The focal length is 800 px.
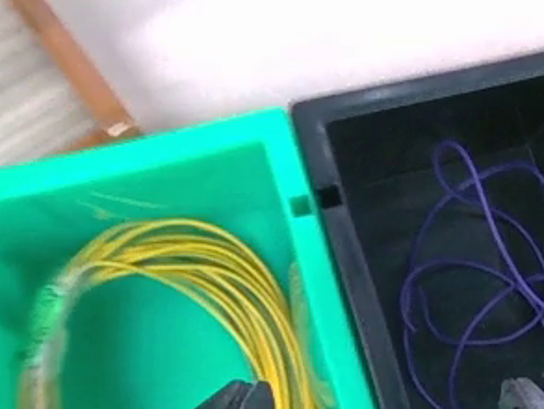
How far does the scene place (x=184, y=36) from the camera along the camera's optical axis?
36.6 centimetres

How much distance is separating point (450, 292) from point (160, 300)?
4.63 inches

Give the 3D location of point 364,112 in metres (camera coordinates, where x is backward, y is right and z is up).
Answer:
(-0.269, 0.032, 0.031)

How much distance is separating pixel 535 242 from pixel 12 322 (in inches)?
8.13

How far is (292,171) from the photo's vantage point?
0.864ft

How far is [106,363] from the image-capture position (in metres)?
0.322

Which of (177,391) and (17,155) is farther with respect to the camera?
(17,155)

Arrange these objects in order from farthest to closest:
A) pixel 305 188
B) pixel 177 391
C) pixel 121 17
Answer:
pixel 121 17
pixel 177 391
pixel 305 188

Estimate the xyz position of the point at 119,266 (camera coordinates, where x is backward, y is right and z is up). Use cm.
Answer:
(-30.0, -5.3, -2.3)

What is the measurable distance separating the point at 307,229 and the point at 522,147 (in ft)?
0.450

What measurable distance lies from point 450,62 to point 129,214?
0.160 metres

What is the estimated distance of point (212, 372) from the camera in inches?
12.60

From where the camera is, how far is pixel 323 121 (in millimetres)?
267

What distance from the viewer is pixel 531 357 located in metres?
0.319

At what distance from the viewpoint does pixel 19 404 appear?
270mm

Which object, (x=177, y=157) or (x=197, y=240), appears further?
(x=197, y=240)

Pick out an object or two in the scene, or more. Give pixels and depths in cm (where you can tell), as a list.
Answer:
- coiled yellow cable (166,253)
- green bin (90,157): 26.6 cm

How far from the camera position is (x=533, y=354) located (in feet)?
1.049
